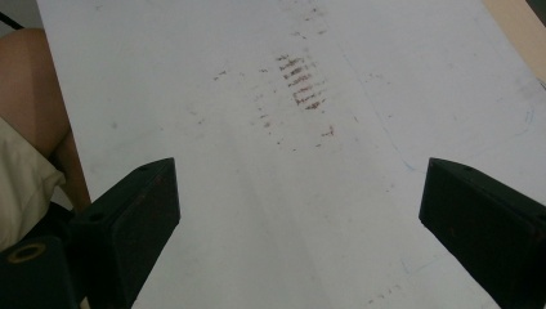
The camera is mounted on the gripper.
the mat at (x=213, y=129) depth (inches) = 12
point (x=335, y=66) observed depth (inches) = 13
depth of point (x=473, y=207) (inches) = 3
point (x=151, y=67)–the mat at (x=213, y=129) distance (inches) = 4
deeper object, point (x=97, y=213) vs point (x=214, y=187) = point (x=214, y=187)
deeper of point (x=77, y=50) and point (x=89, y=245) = point (x=77, y=50)
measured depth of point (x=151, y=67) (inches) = 12
